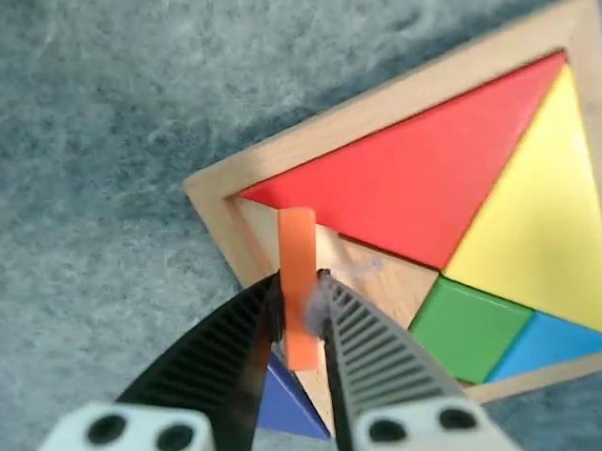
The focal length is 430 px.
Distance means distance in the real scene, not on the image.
The Euclidean distance from the point at 227,317 to the point at 343,208 measures 0.048 m.
The dark blue triangle at 282,404 has a depth from the camera of 0.166 m.
From the viewpoint of this photo, the point at 102,96 is 0.131 m away.
Of the point at 188,440 and the point at 343,208, the one in front from the camera's view is the point at 188,440.
The range from the camera to the point at 227,317 is 0.108 m.
